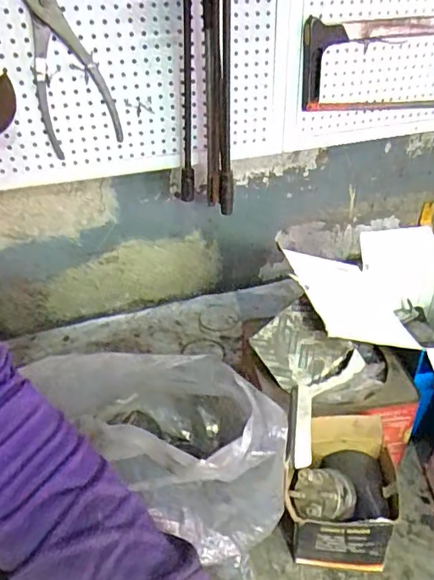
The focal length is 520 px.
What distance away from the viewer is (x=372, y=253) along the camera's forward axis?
0.723m

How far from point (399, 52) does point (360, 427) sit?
22.30 inches

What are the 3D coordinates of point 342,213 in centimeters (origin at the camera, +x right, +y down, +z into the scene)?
(24.3, -14.8, 99.2)

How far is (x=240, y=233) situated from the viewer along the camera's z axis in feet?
3.091

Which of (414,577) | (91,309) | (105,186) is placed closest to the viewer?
(414,577)

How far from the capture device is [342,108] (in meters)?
0.804

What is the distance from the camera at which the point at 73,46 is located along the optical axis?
65.0 centimetres

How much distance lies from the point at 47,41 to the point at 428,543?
0.730 m

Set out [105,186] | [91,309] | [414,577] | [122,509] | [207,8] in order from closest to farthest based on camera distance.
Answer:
1. [122,509]
2. [414,577]
3. [207,8]
4. [105,186]
5. [91,309]

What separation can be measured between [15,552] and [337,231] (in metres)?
0.817

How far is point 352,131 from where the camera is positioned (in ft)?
2.830

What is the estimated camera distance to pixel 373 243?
71.7 centimetres

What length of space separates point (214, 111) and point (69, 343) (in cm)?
42.8

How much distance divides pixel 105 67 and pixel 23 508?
0.552 metres

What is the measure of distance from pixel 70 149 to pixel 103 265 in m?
0.224

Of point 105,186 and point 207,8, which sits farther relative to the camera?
point 105,186

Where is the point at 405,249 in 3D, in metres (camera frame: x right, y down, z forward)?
(0.266, -0.057, 0.722)

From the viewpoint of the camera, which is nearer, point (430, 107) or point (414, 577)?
point (414, 577)

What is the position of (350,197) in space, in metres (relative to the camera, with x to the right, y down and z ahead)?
(0.253, -0.174, 0.972)

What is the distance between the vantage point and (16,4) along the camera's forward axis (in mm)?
609

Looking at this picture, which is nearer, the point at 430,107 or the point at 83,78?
the point at 83,78

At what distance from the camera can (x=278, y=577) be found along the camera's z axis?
21.04 inches

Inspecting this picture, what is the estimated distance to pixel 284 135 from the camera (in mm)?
824
